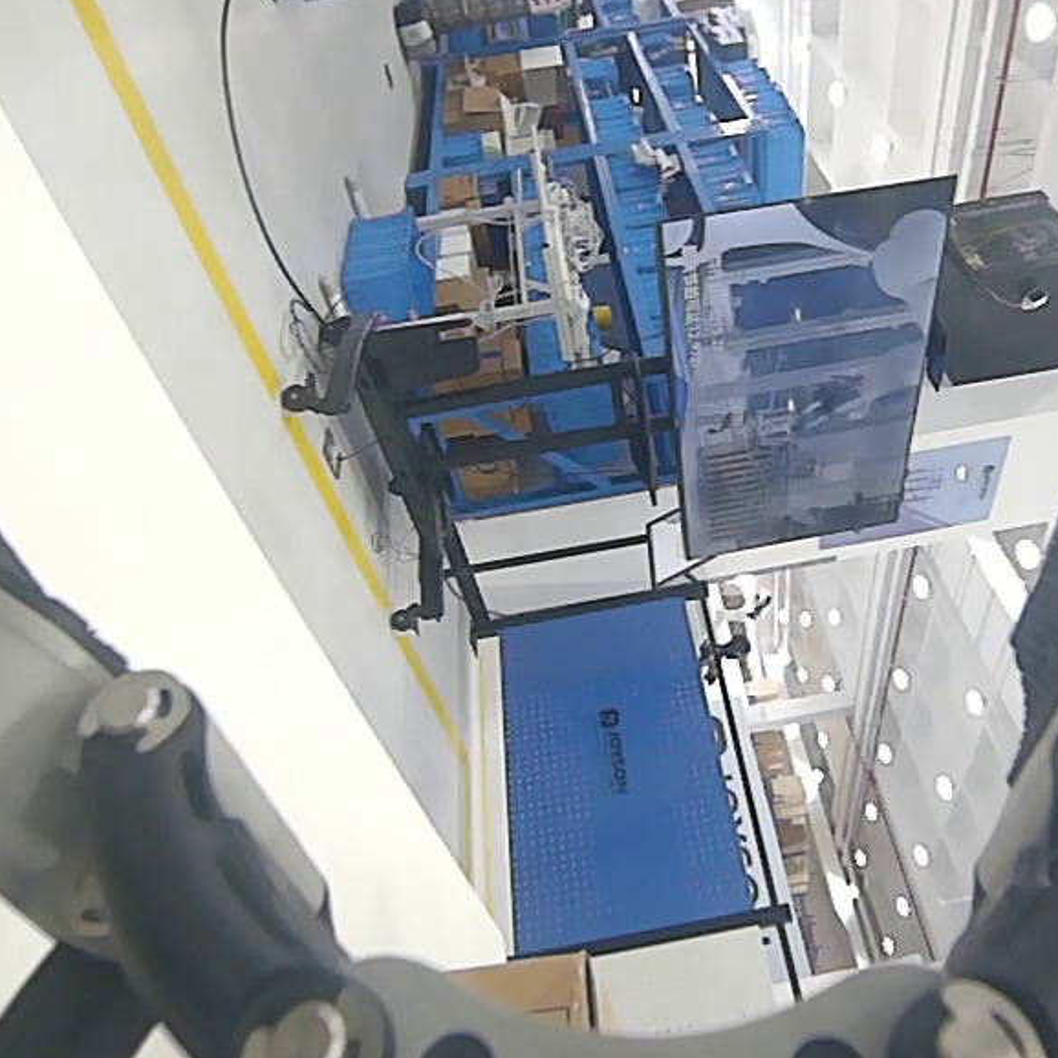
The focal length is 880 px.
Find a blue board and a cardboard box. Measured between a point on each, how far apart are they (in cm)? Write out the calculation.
Blue board: pixel (614, 778), depth: about 369.8 cm
Cardboard box: pixel (540, 987), depth: about 38.1 cm
Difference in the image plane: about 111.0 cm
Depth difference = 369.8 - 38.1 = 331.7 cm
Total distance = sqrt(difference in the image plane^2 + depth difference^2) = sqrt(111.0^2 + 331.7^2) = 349.8 cm
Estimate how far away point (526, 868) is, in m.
3.472
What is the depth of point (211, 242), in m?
1.987
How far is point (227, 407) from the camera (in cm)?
196.3
